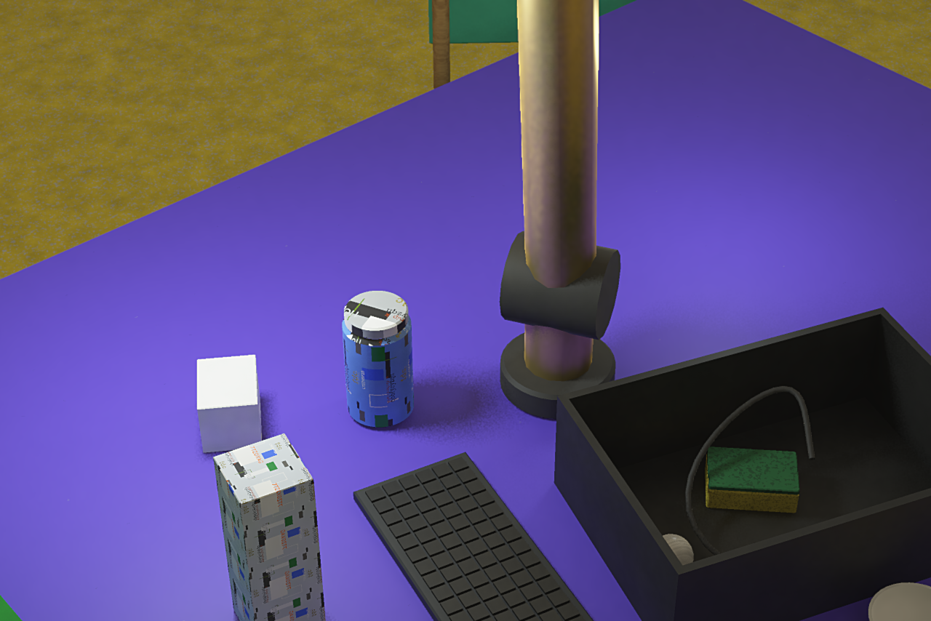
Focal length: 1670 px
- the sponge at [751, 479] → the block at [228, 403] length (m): 0.55
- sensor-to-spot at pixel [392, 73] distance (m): 3.95
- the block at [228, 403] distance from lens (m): 1.75
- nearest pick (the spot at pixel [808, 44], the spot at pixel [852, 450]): spot at pixel [852, 450]
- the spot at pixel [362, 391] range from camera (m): 1.78
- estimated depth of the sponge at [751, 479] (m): 1.69
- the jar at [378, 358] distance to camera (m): 1.74
